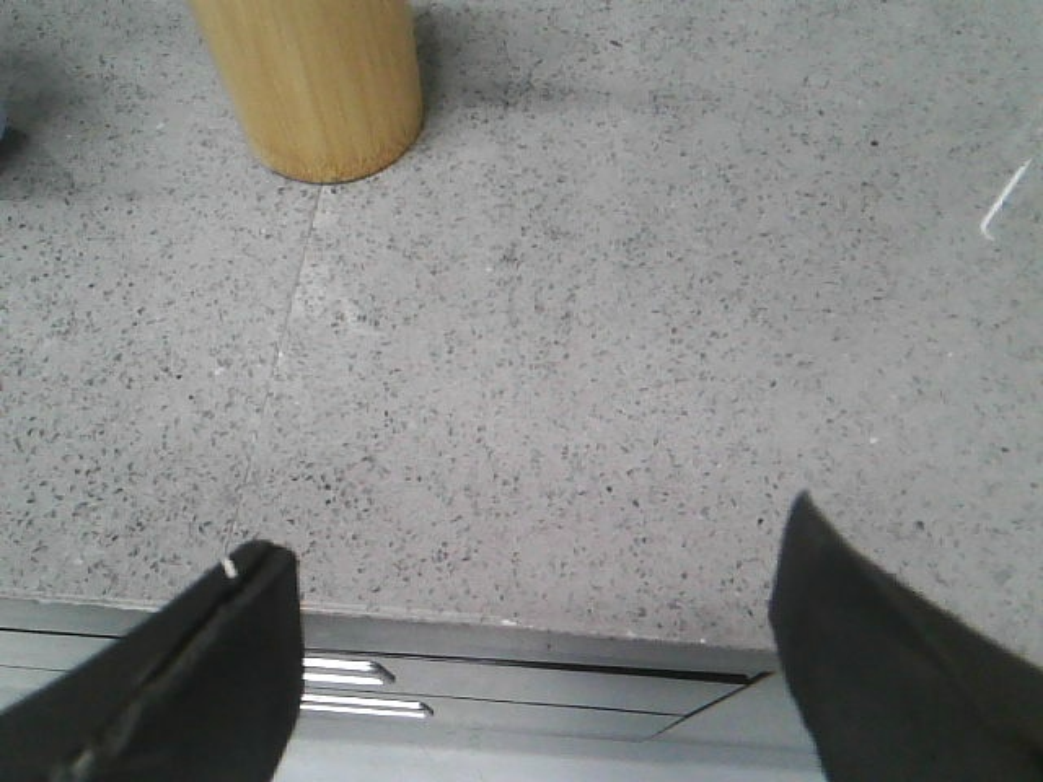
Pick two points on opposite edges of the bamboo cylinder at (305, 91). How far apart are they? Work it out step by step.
Physical span ≈ 7.5 cm
Opposite edges: (228, 91), (419, 91)
Apparent span = 419 − 228 = 191 px
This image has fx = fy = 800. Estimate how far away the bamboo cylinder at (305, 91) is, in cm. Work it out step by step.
Depth = focal length × physical span ÷ apparent span = 800 × 7.5 ÷ 191 = 31.4 cm
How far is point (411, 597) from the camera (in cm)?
26.2
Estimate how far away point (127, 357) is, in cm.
30.7
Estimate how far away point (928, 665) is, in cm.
7.7
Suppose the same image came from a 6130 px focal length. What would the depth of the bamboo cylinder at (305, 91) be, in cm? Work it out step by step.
Depth = focal length × physical span ÷ apparent span = 6130 × 7.5 ÷ 191 = 240.7 cm
